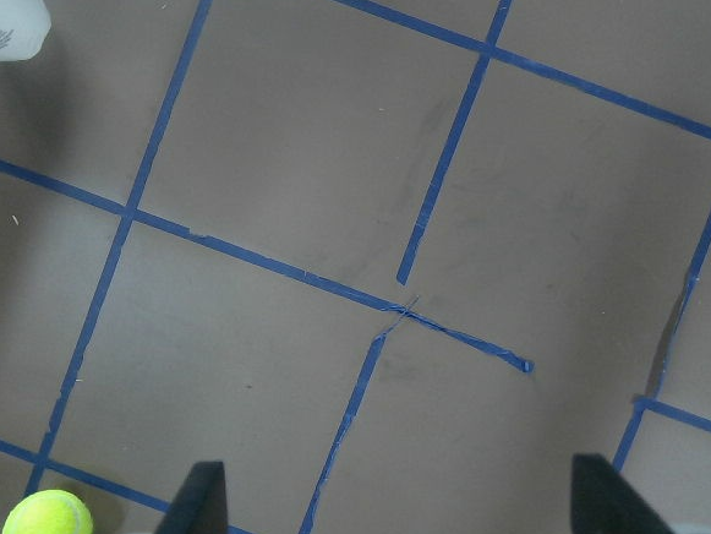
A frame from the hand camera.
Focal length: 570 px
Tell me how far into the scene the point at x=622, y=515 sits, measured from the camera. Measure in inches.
4.6 in

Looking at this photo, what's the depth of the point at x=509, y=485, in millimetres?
501 mm

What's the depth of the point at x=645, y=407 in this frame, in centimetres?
49.7 cm

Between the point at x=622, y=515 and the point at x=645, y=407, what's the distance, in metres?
0.434 m

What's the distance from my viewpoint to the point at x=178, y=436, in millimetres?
500 mm

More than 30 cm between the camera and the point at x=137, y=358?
yes

